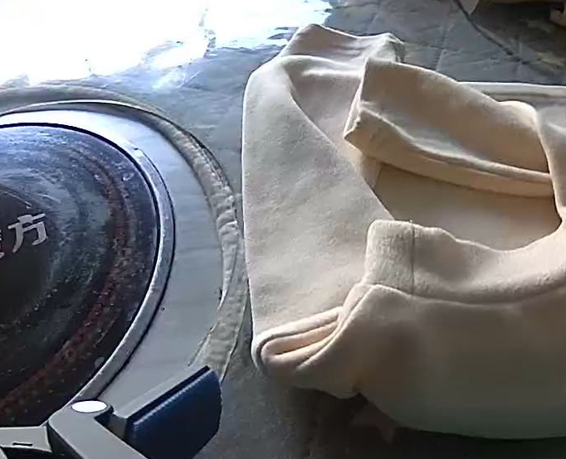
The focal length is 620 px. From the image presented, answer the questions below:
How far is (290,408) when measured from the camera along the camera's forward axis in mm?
213

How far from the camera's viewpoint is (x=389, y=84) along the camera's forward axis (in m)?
0.32

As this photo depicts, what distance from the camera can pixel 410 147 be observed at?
29.0 cm

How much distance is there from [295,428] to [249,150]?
0.448 ft

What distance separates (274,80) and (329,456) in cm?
20.1

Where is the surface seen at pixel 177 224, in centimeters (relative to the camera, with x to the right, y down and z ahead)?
(-5.0, -0.2, 28.6)

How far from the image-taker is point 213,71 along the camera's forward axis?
38.6 centimetres

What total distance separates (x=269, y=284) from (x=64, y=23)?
335 mm

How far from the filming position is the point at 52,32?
44.4 centimetres

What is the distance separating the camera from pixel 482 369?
0.612ft

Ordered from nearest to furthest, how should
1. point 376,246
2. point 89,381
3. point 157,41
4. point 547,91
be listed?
point 376,246 → point 89,381 → point 547,91 → point 157,41

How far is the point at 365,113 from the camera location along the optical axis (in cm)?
29.4

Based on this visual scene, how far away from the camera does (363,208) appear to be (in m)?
0.25

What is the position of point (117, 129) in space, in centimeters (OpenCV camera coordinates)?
(-9.8, -5.6, 34.8)

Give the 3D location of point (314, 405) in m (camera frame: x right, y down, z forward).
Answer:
(0.010, 0.062, 0.213)

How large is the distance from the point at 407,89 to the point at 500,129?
0.182 ft

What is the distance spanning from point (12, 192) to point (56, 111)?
75mm

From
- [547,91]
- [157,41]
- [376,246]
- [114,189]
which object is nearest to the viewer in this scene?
[376,246]

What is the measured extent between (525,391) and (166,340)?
13.6 cm

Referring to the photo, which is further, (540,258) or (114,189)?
(114,189)

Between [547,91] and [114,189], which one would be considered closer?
[114,189]

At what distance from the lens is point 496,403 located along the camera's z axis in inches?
7.32

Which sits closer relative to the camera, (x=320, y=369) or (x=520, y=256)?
(x=320, y=369)
